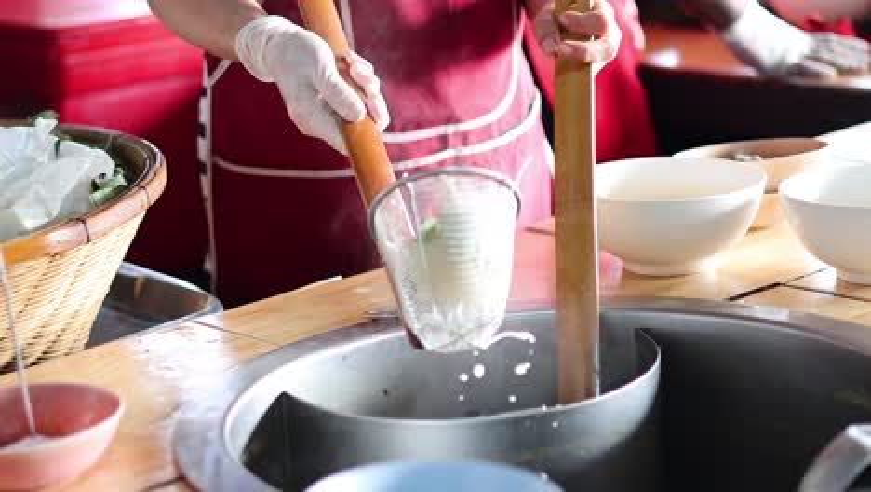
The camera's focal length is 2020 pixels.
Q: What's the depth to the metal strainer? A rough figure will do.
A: 1.7 m
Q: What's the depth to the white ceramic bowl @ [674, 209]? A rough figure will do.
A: 2.0 m
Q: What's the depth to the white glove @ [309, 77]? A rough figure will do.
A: 2.0 m
